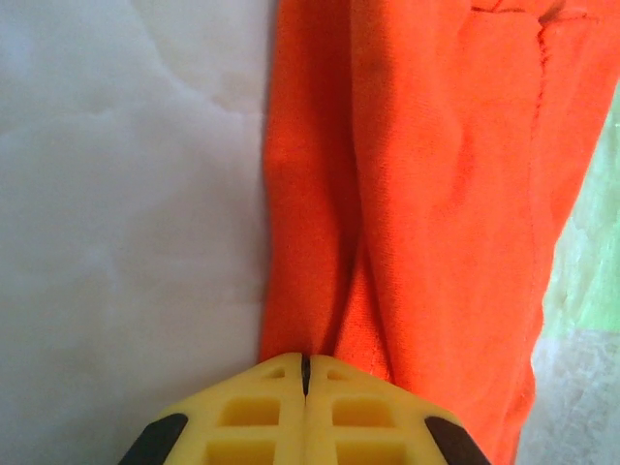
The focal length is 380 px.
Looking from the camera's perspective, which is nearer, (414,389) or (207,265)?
(207,265)

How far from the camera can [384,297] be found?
0.097 meters

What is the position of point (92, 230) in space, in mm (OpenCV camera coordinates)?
(-36, -1, 64)

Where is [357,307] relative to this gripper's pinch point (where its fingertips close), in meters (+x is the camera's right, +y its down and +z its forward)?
(0.013, -0.016, 0.001)

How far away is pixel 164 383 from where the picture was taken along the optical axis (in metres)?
0.075

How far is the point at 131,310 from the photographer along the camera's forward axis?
0.069 meters

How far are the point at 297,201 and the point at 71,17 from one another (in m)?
0.052

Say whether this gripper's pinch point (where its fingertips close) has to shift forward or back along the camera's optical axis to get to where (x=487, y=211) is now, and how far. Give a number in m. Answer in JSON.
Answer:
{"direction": "forward", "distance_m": 0.056}

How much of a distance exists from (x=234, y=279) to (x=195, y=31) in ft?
0.163

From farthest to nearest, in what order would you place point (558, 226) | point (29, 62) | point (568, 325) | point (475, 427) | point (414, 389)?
point (568, 325) → point (558, 226) → point (475, 427) → point (414, 389) → point (29, 62)

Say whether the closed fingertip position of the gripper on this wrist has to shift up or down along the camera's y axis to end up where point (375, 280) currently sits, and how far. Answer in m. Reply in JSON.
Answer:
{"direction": "up", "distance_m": 0.023}

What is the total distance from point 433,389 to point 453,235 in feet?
0.167

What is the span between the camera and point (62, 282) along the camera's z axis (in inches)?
2.43

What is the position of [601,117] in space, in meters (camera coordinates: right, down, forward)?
(0.170, -0.067, 0.215)

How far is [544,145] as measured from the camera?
0.188m

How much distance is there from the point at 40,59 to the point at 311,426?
70mm

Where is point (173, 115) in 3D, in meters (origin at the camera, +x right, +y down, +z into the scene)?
(-0.024, -0.022, 0.070)

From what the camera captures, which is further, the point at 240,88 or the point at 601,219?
the point at 601,219

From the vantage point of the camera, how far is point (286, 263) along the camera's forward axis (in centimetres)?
8.8

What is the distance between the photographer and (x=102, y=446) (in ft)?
0.226

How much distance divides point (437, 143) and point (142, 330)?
9.1 cm

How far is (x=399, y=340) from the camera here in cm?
9.9

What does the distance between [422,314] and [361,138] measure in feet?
0.164

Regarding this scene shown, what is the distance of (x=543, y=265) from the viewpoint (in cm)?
19.9

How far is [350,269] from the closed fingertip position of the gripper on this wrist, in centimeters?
2.8

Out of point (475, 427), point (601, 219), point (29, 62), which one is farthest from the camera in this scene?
point (601, 219)

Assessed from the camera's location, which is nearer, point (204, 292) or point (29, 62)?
point (29, 62)
